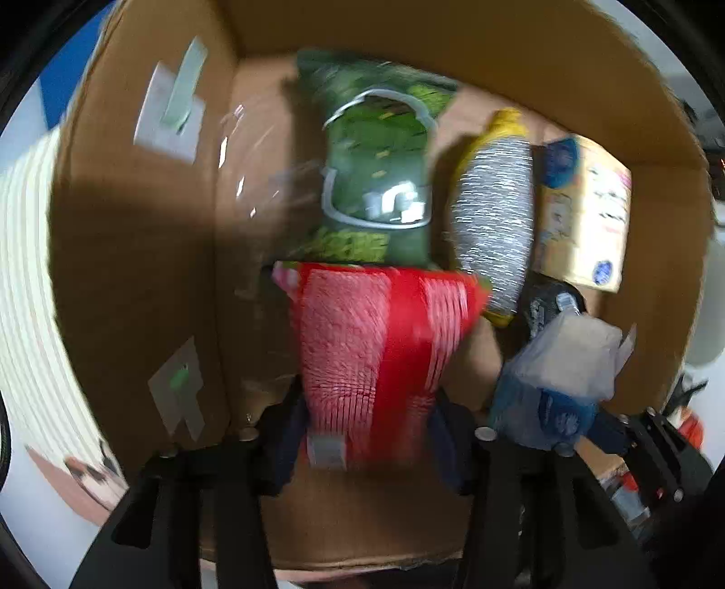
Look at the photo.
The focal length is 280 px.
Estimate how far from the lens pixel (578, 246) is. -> about 13.2 cm
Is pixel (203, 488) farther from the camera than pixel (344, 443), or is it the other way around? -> pixel (344, 443)
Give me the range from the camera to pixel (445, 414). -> about 9.0 cm
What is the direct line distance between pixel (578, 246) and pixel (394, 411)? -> about 14.6 cm
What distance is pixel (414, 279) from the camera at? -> about 8.6 cm
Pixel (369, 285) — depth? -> about 8.7 cm
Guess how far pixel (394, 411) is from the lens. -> about 9.9 cm
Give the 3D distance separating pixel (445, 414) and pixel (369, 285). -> about 5.2 cm
